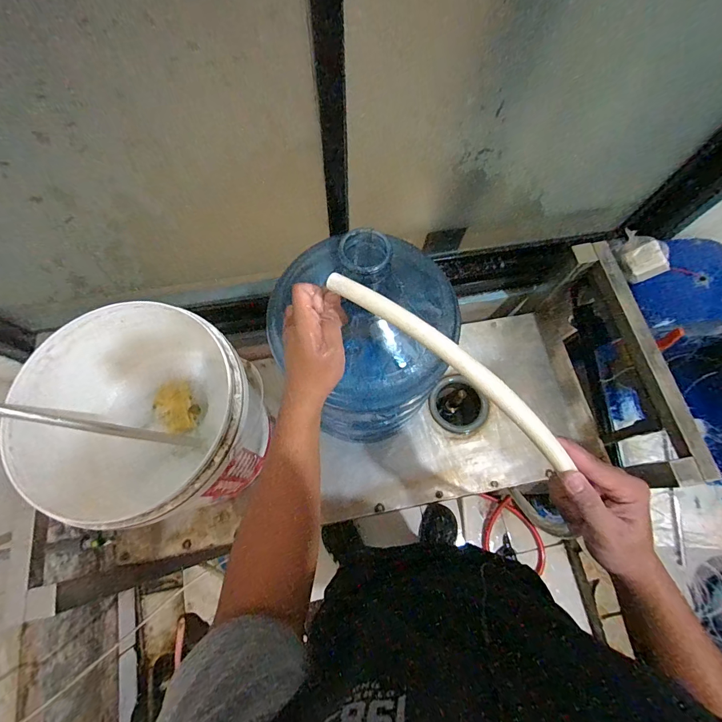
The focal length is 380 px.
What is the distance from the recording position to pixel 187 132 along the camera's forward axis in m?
0.433

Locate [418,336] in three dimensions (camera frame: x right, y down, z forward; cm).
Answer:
(5.1, -2.2, 33.7)

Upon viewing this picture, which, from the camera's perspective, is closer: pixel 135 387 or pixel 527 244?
pixel 135 387

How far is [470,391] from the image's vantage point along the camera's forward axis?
0.825m

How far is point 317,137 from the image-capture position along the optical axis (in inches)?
18.38

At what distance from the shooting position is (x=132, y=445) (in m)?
0.653

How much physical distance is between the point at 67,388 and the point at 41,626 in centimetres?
74.7

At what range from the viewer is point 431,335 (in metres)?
0.332

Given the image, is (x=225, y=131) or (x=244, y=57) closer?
(x=244, y=57)

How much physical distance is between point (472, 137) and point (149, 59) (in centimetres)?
41.0

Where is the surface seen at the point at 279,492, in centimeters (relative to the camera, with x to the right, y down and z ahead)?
(-8.8, 14.1, 40.6)

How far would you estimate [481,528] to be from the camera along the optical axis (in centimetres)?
137.2

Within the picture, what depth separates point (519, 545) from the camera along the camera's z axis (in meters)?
1.330

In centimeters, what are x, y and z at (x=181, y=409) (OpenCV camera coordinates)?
(-33.0, 8.9, 69.9)

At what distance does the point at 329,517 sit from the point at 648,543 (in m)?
0.528

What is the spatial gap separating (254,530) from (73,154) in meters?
0.467

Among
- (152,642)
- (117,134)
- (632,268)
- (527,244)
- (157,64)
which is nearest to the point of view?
(157,64)

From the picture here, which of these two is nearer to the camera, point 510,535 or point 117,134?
point 117,134

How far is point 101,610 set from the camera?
1.096 meters

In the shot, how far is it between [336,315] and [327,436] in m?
0.404

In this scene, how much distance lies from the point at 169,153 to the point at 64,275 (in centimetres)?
32.8

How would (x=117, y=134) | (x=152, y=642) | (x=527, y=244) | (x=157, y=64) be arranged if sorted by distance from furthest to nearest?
1. (x=152, y=642)
2. (x=527, y=244)
3. (x=117, y=134)
4. (x=157, y=64)

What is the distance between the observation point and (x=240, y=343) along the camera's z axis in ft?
2.541
